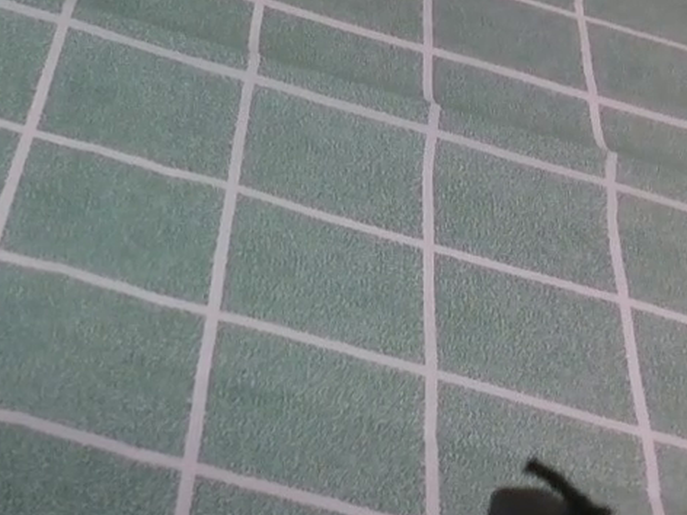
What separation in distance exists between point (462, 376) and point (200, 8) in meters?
0.122

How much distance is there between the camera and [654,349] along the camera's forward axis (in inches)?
12.16

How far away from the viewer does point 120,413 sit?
9.48 inches

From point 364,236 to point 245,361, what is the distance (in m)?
0.051

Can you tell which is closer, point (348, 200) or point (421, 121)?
point (348, 200)

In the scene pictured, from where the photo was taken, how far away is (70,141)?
0.285 metres

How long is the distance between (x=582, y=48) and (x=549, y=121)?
0.135 ft

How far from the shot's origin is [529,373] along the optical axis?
0.288 m

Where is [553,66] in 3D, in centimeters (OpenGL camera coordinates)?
(5.7, 5.3, -37.5)

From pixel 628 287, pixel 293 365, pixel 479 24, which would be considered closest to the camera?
pixel 293 365

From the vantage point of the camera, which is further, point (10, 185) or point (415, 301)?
point (415, 301)

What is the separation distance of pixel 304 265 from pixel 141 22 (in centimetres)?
8.2

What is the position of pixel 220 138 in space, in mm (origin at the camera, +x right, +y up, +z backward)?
(-28, 28, -304)

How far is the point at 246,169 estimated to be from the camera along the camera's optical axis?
30.0 cm

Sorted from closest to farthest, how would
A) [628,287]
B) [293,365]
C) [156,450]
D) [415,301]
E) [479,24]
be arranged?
[156,450] < [293,365] < [415,301] < [628,287] < [479,24]

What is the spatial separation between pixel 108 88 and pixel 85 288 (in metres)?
0.063

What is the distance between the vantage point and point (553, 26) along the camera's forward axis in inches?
15.35

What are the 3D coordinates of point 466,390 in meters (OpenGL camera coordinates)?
(0.025, -0.028, -0.278)

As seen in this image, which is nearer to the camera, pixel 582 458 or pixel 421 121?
pixel 582 458

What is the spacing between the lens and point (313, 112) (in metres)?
0.323

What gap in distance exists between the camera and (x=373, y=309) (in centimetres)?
28.5

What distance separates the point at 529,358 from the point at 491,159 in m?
0.064

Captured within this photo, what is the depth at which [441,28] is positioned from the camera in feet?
1.213
